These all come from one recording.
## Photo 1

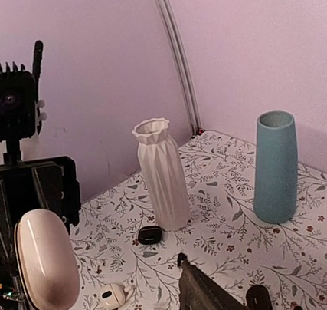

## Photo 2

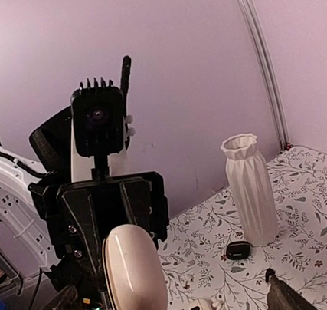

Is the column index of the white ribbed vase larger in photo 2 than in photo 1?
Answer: Yes.
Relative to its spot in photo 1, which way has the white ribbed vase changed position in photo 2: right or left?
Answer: Right.
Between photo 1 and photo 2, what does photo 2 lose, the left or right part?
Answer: Right.
